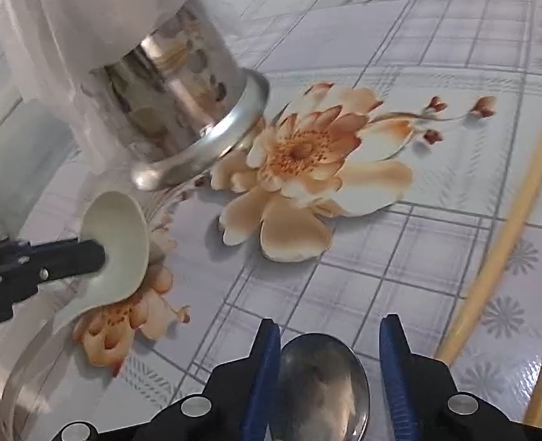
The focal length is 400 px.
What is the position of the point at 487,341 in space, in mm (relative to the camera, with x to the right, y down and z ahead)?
(68, 39, 109)

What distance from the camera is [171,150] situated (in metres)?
0.238

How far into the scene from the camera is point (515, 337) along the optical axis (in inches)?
4.14

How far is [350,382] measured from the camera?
111mm

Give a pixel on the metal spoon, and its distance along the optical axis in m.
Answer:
(322, 398), 0.109 m

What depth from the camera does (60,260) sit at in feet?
0.636

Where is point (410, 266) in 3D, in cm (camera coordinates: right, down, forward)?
(5.1, 1.7, 13.9)

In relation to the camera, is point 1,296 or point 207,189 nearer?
point 1,296

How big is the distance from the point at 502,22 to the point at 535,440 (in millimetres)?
243

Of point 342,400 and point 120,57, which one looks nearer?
point 342,400

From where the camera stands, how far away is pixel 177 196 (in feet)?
0.773

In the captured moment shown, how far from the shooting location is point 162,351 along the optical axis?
6.68 inches

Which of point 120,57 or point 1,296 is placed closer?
point 1,296

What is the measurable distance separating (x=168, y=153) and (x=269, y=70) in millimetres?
100

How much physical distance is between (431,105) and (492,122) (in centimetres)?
3.5

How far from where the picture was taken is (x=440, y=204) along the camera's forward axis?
0.148 m

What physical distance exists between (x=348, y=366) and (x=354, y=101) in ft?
0.495

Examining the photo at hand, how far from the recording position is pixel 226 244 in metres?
0.191
